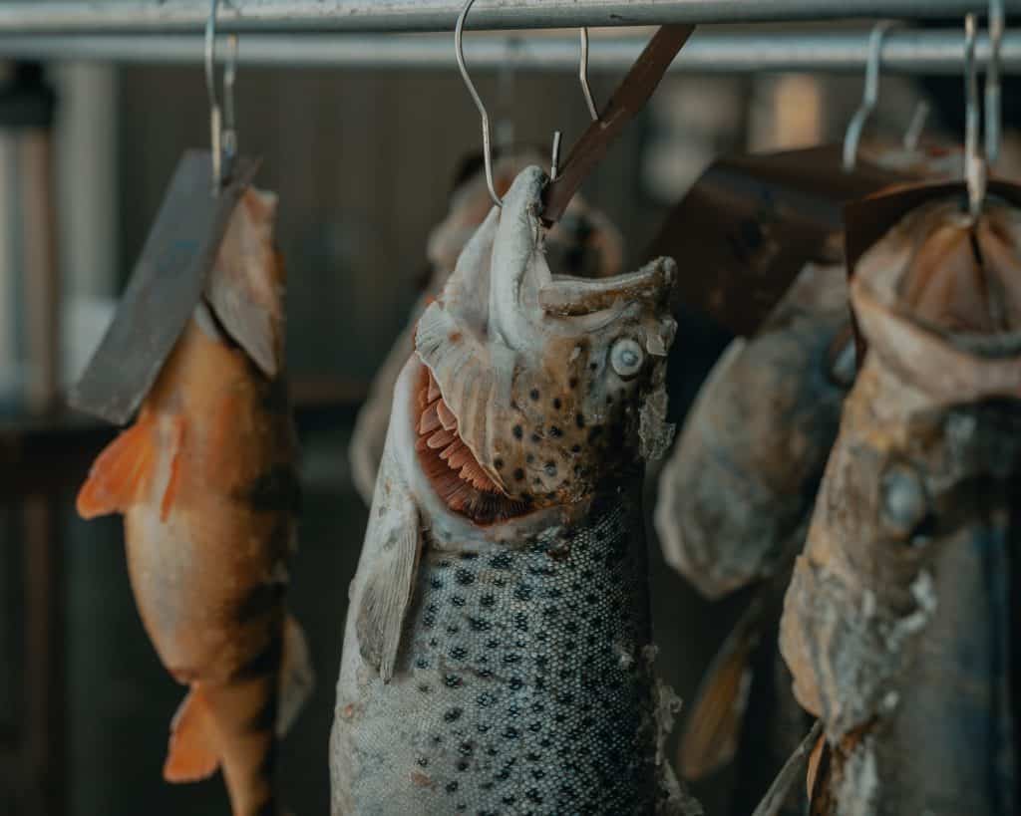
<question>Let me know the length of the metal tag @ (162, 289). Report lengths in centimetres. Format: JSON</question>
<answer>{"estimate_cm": 13.7}</answer>
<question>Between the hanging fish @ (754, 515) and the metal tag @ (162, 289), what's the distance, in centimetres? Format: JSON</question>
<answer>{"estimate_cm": 35.4}</answer>
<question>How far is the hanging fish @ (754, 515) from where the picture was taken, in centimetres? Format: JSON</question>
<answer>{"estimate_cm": 112.9}</answer>
